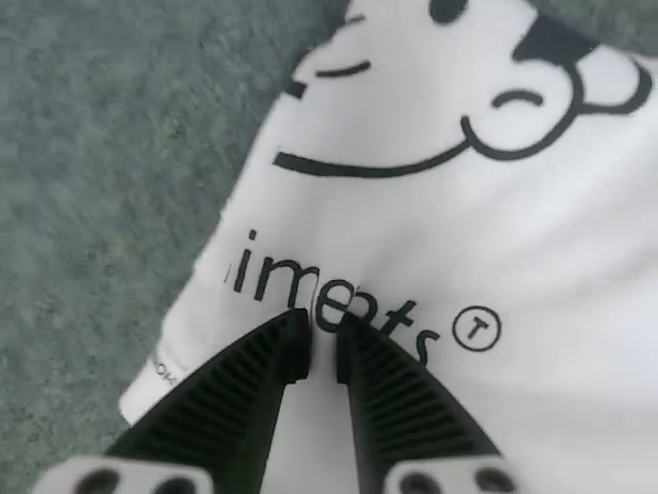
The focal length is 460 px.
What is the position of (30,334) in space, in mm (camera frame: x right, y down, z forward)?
(-136, 39, 206)

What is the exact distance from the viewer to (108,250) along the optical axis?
0.20 m

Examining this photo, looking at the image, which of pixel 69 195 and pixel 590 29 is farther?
pixel 69 195

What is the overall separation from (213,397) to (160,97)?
0.511 ft

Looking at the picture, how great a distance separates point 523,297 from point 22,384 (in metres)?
0.21

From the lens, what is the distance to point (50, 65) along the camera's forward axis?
218 millimetres

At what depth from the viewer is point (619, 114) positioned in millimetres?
138

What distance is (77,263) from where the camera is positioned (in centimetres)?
20.6

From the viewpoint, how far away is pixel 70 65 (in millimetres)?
216

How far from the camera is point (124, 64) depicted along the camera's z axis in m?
0.21

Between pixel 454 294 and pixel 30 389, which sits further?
pixel 30 389

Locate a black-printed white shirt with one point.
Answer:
[494, 237]

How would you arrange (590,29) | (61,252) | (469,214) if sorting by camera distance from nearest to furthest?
(469,214), (590,29), (61,252)

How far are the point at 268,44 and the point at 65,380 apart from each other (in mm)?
169

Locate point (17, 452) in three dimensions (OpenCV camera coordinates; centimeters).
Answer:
(-14.0, 9.0, 20.2)

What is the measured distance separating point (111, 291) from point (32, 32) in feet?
0.44

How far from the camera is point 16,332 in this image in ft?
0.68

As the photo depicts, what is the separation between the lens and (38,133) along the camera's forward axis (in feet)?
0.71
